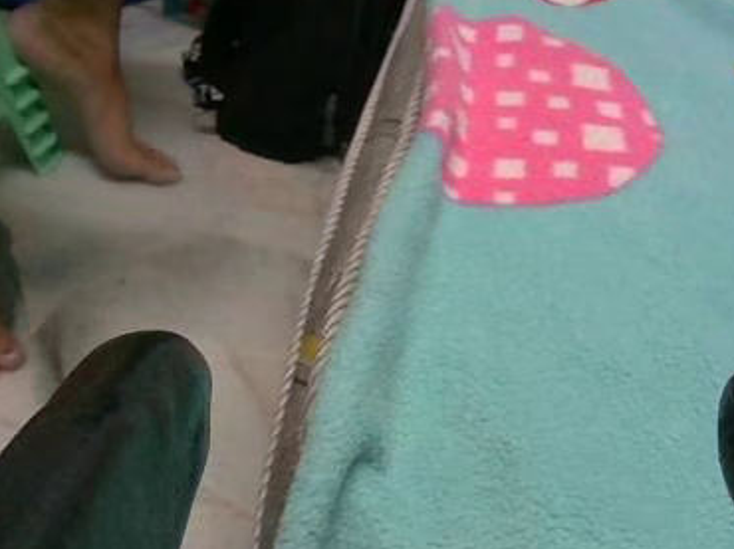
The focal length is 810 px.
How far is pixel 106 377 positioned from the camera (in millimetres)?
83

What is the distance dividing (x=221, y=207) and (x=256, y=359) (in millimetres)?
232

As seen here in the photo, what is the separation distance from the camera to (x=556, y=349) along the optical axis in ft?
0.775

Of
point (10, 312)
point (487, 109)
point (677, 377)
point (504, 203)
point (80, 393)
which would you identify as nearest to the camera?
point (80, 393)

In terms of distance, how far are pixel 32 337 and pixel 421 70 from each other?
2.018 feet

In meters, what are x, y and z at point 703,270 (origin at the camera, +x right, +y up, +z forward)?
(0.114, 0.001, 0.265)

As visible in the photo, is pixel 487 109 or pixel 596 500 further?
pixel 487 109

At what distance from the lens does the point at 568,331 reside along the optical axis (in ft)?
0.793

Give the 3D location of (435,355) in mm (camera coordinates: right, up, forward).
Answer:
(20, -24, 231)

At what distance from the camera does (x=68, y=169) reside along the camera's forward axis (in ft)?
3.271

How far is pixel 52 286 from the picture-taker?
0.867m

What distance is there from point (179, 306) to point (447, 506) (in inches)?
27.19

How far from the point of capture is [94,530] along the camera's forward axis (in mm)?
67

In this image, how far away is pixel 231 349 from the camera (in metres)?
0.812

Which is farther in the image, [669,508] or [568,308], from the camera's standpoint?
[568,308]

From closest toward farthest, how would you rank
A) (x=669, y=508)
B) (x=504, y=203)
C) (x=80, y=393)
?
1. (x=80, y=393)
2. (x=669, y=508)
3. (x=504, y=203)

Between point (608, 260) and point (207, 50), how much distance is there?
867 millimetres

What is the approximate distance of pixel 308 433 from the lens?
20.2cm

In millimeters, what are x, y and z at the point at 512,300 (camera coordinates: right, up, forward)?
(46, -8, 252)

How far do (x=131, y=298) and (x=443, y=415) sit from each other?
2.281 feet

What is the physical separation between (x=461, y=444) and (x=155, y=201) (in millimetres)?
811

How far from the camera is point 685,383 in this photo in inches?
8.95

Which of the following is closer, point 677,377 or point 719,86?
point 677,377
